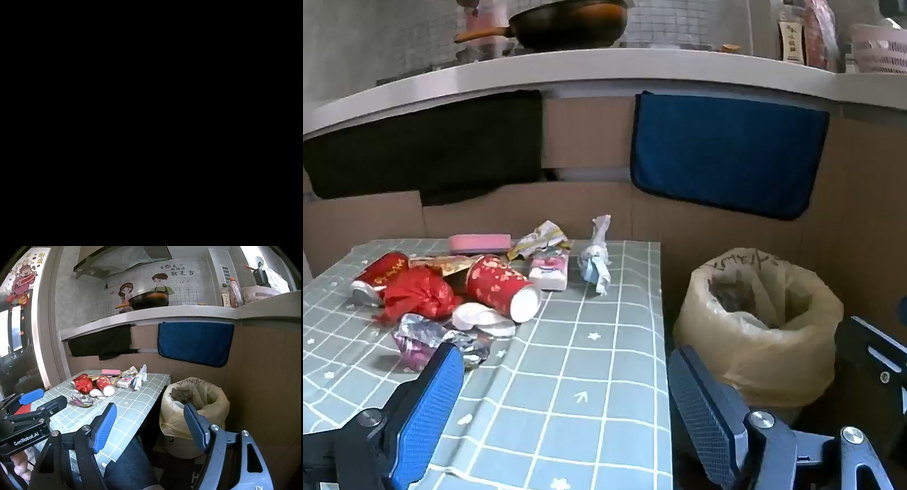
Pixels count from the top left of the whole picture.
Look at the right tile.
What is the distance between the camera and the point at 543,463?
225mm

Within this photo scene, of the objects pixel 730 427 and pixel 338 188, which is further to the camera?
pixel 338 188

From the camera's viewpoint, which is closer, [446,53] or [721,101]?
[721,101]

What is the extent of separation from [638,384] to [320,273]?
96.1 cm

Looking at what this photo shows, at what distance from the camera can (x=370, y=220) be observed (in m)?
0.67

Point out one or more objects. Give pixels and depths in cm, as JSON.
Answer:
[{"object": "twisted white wrapper", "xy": [597, 263], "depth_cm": 47.8}, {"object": "table", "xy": [553, 415], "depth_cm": 27.4}]

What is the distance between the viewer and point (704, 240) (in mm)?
647

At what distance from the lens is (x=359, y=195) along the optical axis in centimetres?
64.9

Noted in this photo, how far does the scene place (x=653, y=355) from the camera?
0.36 metres

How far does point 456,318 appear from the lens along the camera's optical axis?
14.38 inches

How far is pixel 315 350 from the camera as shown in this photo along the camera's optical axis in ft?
1.00

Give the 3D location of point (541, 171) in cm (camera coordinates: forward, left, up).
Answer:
(61.5, 11.5, 13.6)

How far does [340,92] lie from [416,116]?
62.2 cm

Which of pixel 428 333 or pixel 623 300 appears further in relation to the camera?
pixel 623 300

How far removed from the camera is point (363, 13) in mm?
819

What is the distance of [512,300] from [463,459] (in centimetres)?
19.0

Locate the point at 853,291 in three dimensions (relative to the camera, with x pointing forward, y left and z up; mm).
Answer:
(504, -455, -78)

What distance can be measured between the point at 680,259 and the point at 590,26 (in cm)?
56.5
